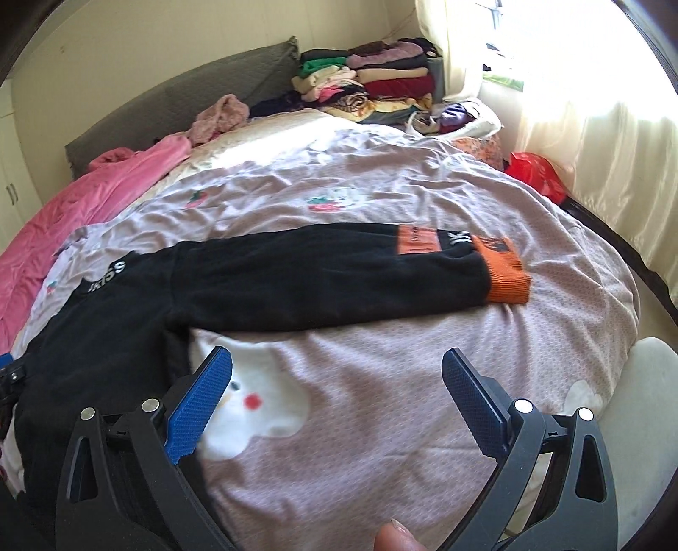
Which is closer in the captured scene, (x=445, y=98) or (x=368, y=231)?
(x=368, y=231)

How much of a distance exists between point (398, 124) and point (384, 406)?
5.491 ft

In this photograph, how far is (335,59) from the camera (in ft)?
4.16

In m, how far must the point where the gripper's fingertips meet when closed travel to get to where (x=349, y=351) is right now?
0.04

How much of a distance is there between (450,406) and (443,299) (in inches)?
3.29

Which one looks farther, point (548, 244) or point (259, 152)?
point (259, 152)

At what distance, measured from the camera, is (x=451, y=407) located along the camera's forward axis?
0.433ft

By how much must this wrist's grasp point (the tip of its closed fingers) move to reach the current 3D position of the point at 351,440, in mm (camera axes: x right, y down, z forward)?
(7, 58, 2)

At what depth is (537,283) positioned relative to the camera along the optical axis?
7.54 inches

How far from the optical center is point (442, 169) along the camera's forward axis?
1.190 feet

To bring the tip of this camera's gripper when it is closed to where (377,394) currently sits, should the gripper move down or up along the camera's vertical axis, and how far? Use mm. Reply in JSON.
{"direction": "down", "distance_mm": 33}

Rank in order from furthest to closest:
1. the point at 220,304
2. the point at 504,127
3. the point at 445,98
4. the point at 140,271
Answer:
the point at 445,98 > the point at 504,127 > the point at 140,271 > the point at 220,304

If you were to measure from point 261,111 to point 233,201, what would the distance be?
1.55 metres

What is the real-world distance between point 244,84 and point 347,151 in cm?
168.0

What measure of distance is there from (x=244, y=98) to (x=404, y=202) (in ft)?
6.20

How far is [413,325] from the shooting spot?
0.19 meters

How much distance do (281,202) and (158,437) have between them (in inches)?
13.33

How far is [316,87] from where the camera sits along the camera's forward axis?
4.298 ft

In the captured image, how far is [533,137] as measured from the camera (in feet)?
3.18

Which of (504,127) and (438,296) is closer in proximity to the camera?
(438,296)

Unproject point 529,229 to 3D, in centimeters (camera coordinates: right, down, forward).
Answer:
(22.5, -5.7, 24.0)

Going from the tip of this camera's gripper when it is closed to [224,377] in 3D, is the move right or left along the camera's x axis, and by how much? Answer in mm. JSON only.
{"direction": "left", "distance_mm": 50}

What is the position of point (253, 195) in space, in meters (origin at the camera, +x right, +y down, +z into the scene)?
(-0.141, -0.138, 0.406)

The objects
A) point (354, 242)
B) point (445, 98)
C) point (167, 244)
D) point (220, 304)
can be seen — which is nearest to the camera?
point (220, 304)

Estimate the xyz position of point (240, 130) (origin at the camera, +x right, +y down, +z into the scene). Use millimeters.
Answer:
(-549, -838, 1238)

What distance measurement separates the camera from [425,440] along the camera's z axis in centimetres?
12.2

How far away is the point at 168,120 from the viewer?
54.95 inches
